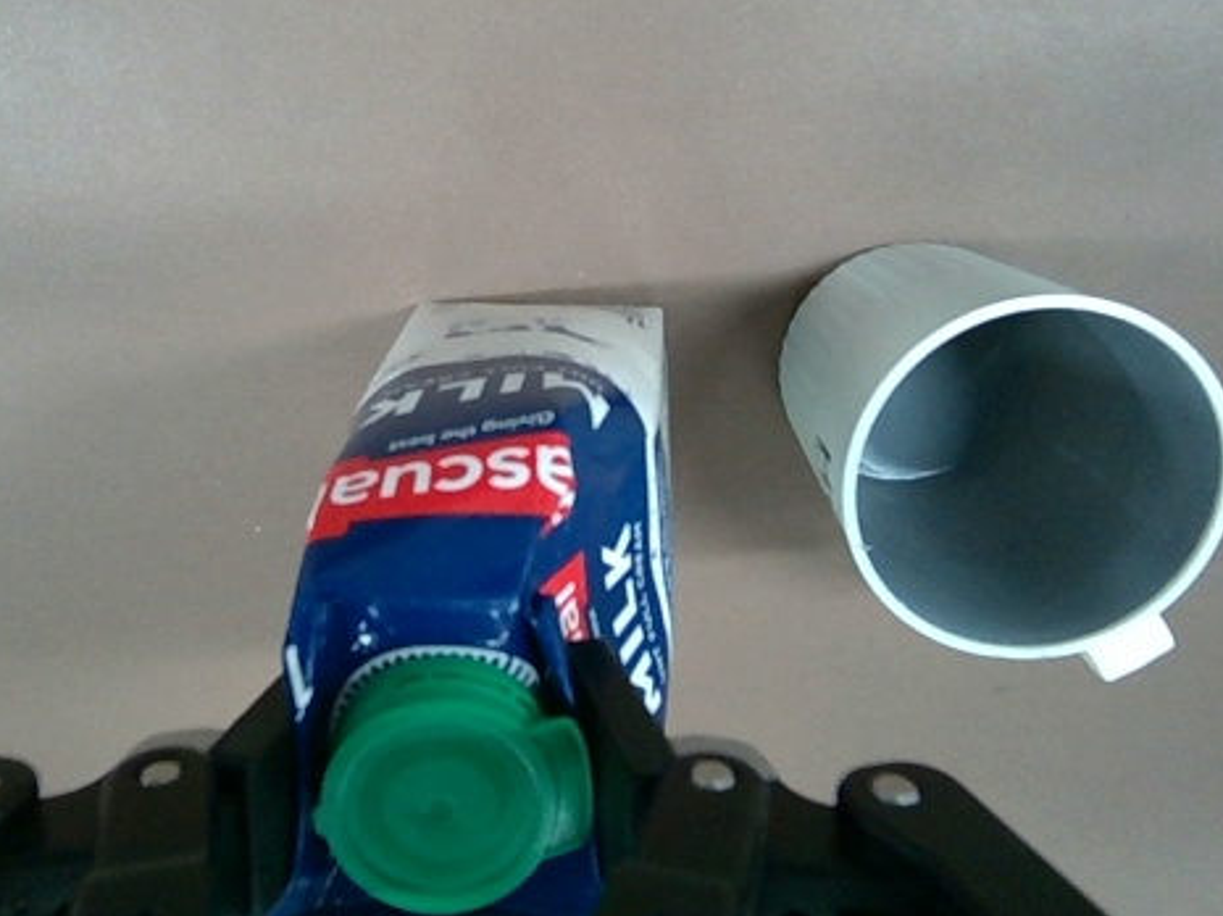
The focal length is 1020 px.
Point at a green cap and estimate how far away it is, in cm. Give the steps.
Position in the image: (453, 788)
Endpoints: (335, 856), (545, 716)
Size in pixels = √((545 − 335)² + (856 − 716)²) = 252 px
Physical size ≈ 3.1 cm
Depth = focal length × physical size / size in pixels = 1020 × 3.1 / 252 = 12.5 cm
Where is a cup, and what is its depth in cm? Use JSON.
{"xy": [1021, 446], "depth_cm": 29.2}
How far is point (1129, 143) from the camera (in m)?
0.289
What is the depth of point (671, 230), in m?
0.304
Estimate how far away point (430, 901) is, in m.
0.126
